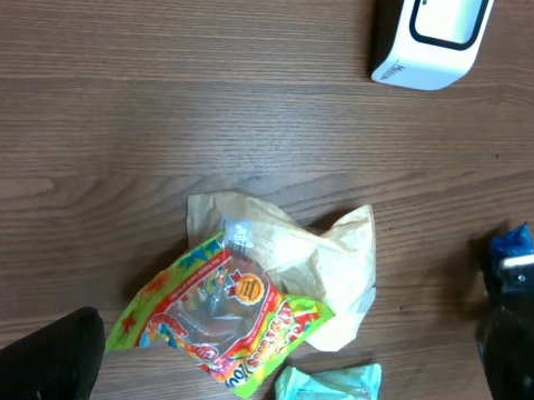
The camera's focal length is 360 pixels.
### Left of the end effector or right of it, where's the packet at 211,307?
Should be left.

### How much do the fingers need to go left or right to get in line with the white rounded plastic barcode scanner?
My estimate is 0.128 m to the right.

### What's the vertical misalignment between the gripper heading and the white rounded plastic barcode scanner, seen in the wrist cam?
Should be 0.069 m up.

### From this vantage point, how far off is the packet at 211,307?
0.291 m or so.

### Along the gripper's forward direction, how far do the fingertips have left to the white rounded plastic barcode scanner?
About 0.292 m.

